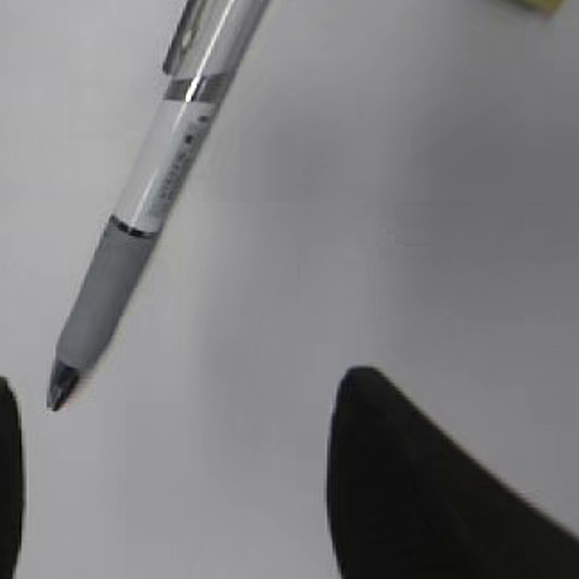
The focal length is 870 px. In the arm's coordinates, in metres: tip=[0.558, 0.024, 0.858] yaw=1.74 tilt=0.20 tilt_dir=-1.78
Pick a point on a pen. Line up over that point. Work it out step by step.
Pen: pixel (172, 172)
Where the gripper would land: (243, 228)
Gap right in the picture ≈ -0.016 m
Gap up in the picture ≈ 0.014 m
Picture right, in the arm's axes = (cos(yaw), sin(yaw)) = (cos(1.74), sin(1.74)) = (-0.168, 0.986)
Picture up, in the arm's axes = (-sin(yaw), cos(yaw)) = (-0.986, -0.168)
Move = gap right * picture right + gap up * picture up = -0.016 * (-0.168, 0.986) + 0.014 * (-0.986, -0.168) = (-0.011, -0.018) m
Target = tip + move = (0.558, 0.024) + (-0.011, -0.018) = (0.547, 0.006) m
Distance to move = sqrt((-0.011)^2 + (-0.018)^2) = 0.021 m
Lined up to begin with (within 0.02 m)? 0.021 >= 0.02, so no
